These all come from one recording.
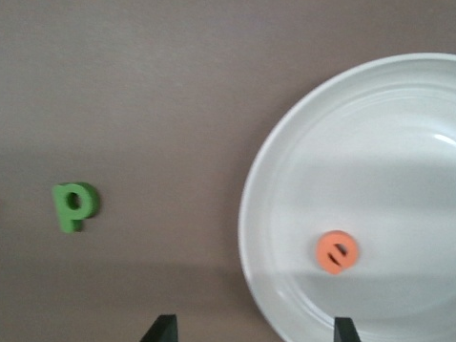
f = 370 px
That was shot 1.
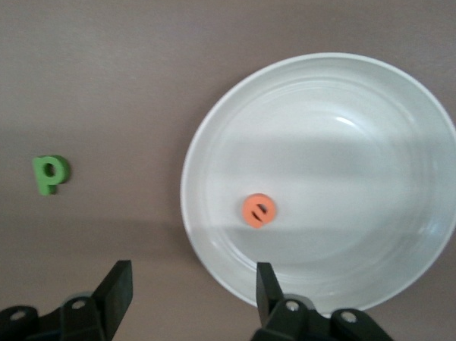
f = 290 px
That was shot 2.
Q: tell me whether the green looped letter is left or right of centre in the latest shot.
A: left
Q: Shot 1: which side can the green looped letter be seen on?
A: left
